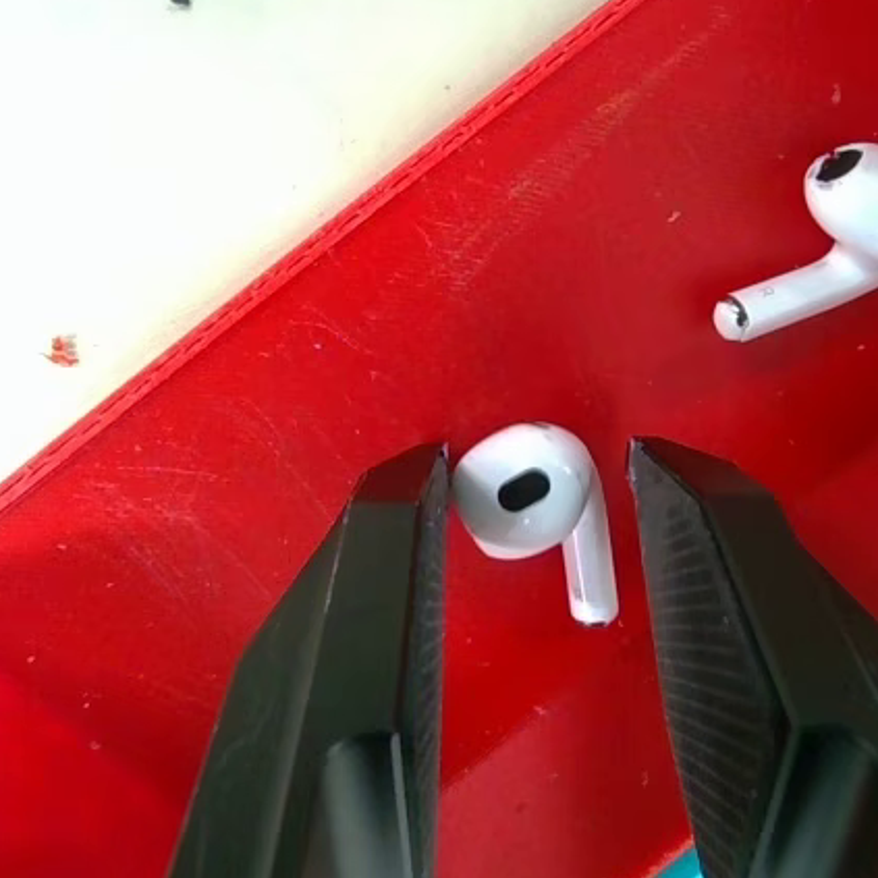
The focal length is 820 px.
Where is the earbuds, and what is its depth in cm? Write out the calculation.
Position in the image: (532, 492)
Endpoints: (493, 558), (603, 503)
Apparent size = sqrt((603 - 493)**2 + (558 - 503)**2) = 123 px
True size ~ 1.6 cm
Depth = focal length * true size / apparent size = 820 * 1.6 / 123 = 10.7 cm
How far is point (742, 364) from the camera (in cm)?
11.7
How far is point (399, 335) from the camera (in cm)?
10.4
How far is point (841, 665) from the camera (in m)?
0.063
